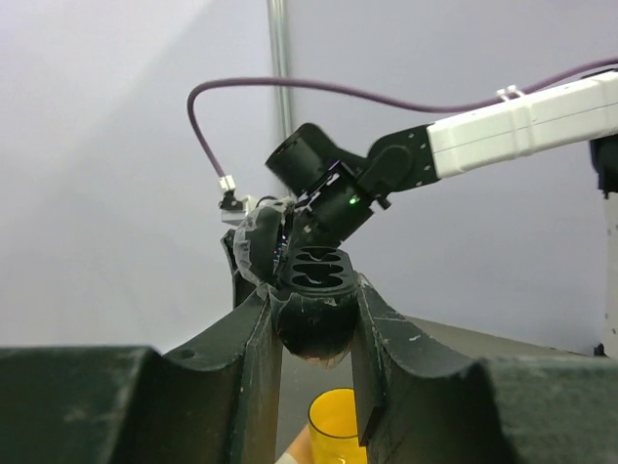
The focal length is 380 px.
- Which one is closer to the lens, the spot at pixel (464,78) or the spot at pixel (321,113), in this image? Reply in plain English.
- the spot at pixel (464,78)
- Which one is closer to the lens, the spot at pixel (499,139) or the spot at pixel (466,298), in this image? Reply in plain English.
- the spot at pixel (499,139)
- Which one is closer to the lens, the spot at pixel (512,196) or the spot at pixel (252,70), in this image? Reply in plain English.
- the spot at pixel (512,196)
